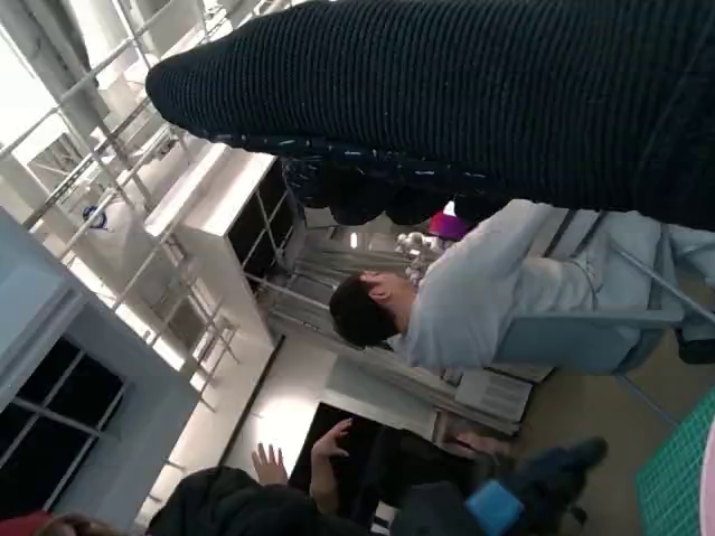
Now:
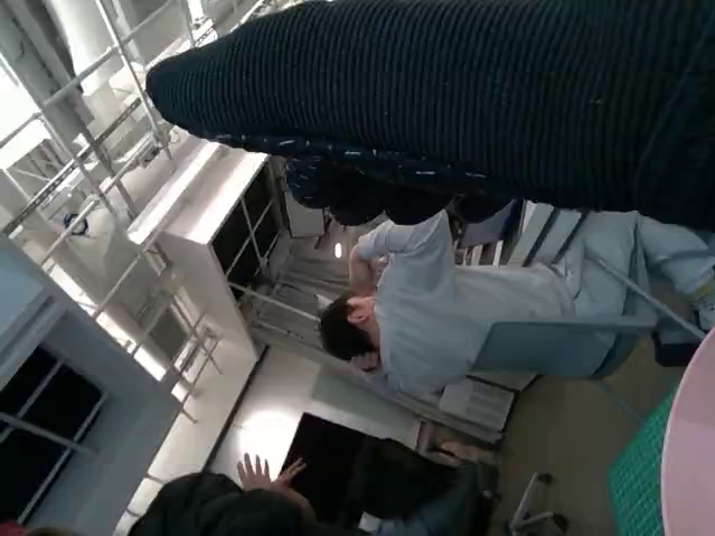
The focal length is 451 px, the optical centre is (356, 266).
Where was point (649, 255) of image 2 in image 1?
[676, 247]
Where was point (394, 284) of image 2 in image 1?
moved
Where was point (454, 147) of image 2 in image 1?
on the gripper
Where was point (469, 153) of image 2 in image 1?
on the gripper
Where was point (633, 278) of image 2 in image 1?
[659, 270]
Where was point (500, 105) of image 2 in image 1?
on the gripper
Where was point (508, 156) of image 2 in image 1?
on the gripper
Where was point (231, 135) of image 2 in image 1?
on the gripper
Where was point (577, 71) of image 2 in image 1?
on the gripper
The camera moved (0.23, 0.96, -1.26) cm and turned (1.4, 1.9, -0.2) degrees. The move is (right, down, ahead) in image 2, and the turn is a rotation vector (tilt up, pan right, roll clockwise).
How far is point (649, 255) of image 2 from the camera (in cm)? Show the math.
In image 1: (676, 247)
Lens distortion: small
With the camera's turn undone = (676, 247) rotated by (-1.4, -1.9, 0.2) degrees = (654, 259)
Shift in x = 654 - 649 = 5 px, too small to triangulate
Estimated depth ≈ 108.2 cm
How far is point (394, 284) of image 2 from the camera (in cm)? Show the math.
In image 1: it moved, so can't triangulate
Estimated depth ≈ 110.9 cm
